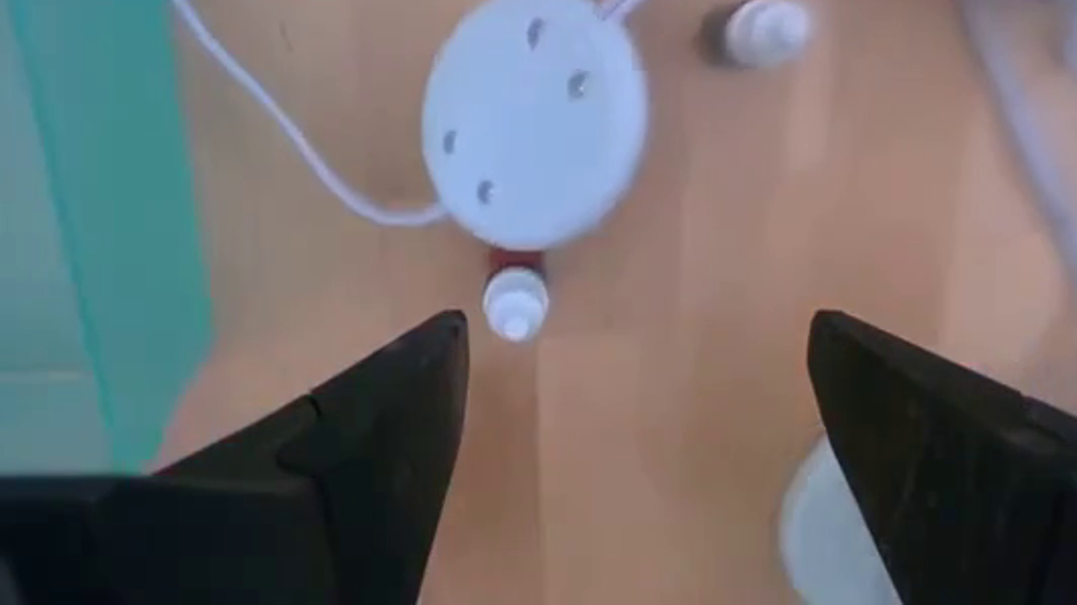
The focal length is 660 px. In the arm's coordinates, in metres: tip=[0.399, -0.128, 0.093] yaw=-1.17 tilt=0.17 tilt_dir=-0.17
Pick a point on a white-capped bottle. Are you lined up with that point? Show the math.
White-capped bottle: pixel (515, 300)
Where the gripper would land: (570, 228)
Error right in the picture ~ -0.018 m
Error up in the picture ~ -0.012 m
Picture right, in the arm's axes = (cos(yaw), sin(yaw)) = (cos(-1.17), sin(-1.17)) = (0.390, -0.921)
Picture up, in the arm's axes = (-sin(yaw), cos(yaw)) = (0.921, 0.390)
Move = error right * picture right + error up * picture up = -0.018 * (0.390, -0.921) + (-0.012) * (0.921, 0.390) = (-0.018, 0.012) m
Goal = tip + move = (0.399, -0.128) + (-0.018, 0.012) = (0.381, -0.116) m
Length of the move = sqrt((-0.018)**2 + 0.012**2) = 0.022 m
Lined up (within 0.02 m)? 0.022 >= 0.02, so no
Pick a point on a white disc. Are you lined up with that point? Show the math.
White disc: pixel (533, 116)
Where the gripper would land: (570, 228)
Error right in the picture ~ -0.014 m
Error up in the picture ~ 0.037 m
Picture right, in the arm's axes = (cos(yaw), sin(yaw)) = (cos(-1.17), sin(-1.17)) = (0.390, -0.921)
Picture up, in the arm's axes = (-sin(yaw), cos(yaw)) = (0.921, 0.390)
Move = error right * picture right + error up * picture up = -0.014 * (0.390, -0.921) + 0.037 * (0.921, 0.390) = (0.029, 0.027) m
Goal = tip + move = (0.399, -0.128) + (0.029, 0.027) = (0.428, -0.101) m
Length of the move = sqrt(0.029**2 + 0.027**2) = 0.040 m
Lined up (within 0.02 m)? 0.040 >= 0.02, so no
